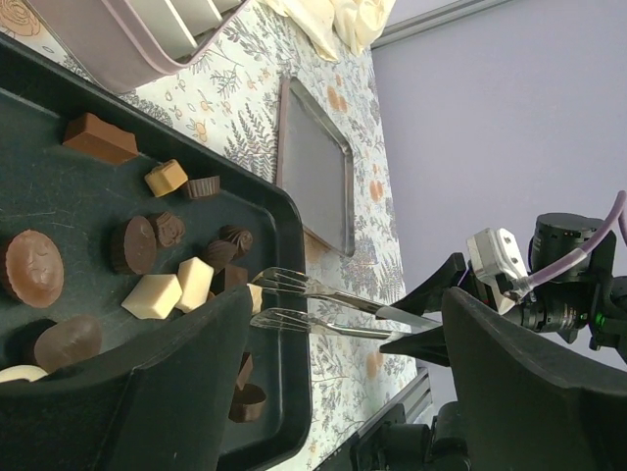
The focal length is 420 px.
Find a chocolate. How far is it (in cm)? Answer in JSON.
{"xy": [28, 260], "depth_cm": 19.6}
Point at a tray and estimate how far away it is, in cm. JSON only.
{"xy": [55, 191], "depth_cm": 23.1}
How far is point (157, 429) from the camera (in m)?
0.078
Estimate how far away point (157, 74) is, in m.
0.260
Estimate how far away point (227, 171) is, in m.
0.346
